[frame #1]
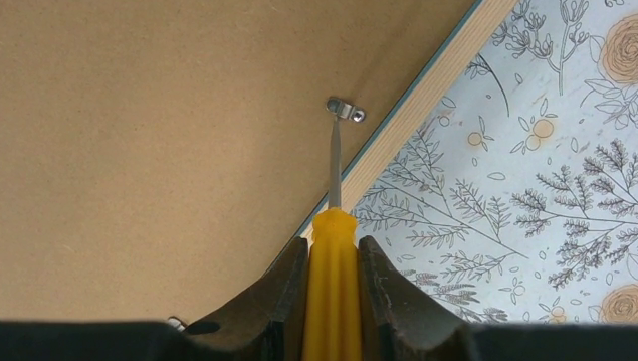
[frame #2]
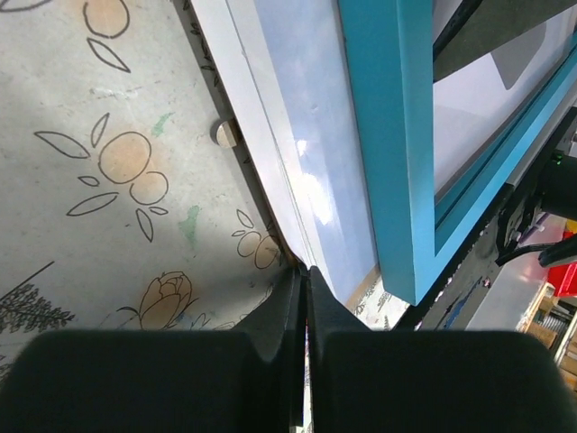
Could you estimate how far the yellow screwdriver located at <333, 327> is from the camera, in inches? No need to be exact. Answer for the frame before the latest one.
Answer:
Approximately 4 inches
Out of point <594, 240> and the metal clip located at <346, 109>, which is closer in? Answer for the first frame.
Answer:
The metal clip located at <346, 109>
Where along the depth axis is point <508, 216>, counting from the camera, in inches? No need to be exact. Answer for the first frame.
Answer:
Approximately 11 inches
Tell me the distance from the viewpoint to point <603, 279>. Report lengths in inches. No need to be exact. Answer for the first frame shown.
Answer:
Approximately 12 inches
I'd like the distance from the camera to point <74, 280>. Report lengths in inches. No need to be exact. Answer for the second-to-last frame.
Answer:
Approximately 11 inches
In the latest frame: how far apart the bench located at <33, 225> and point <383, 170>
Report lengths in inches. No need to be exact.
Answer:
Approximately 4 inches
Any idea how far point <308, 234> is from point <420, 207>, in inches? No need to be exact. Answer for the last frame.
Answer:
Approximately 2 inches
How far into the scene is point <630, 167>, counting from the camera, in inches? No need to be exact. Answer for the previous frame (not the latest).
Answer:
Approximately 11 inches
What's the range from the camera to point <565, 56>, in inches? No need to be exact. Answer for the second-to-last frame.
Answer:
Approximately 10 inches
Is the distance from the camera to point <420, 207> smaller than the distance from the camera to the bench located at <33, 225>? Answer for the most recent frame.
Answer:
No
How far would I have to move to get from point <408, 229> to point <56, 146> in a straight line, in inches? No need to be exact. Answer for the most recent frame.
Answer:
Approximately 5 inches
